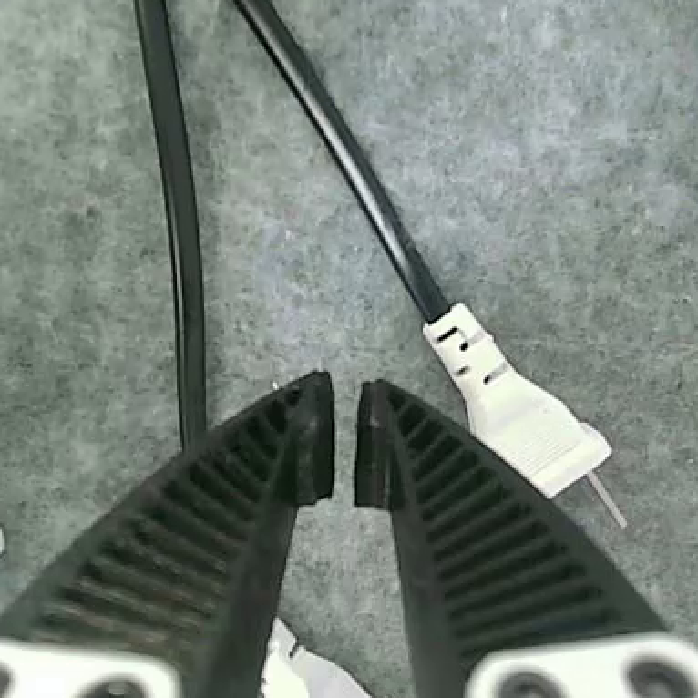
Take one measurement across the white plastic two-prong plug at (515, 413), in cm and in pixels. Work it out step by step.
Real size ≈ 5.3 cm
Edge pixels: (424, 327), (622, 514)
Apparent size = √((622 − 424)² + (514 − 327)²) = 272 px
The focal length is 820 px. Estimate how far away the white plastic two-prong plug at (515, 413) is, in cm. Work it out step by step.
Distance = focal length × real size ÷ apparent size = 820 × 5.3 ÷ 272 = 16.0 cm
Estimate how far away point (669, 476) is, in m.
0.170
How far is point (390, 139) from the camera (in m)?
0.155
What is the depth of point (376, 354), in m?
0.159
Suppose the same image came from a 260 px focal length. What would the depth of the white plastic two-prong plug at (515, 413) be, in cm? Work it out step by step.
Distance = focal length × real size ÷ apparent size = 260 × 5.3 ÷ 272 = 5.1 cm
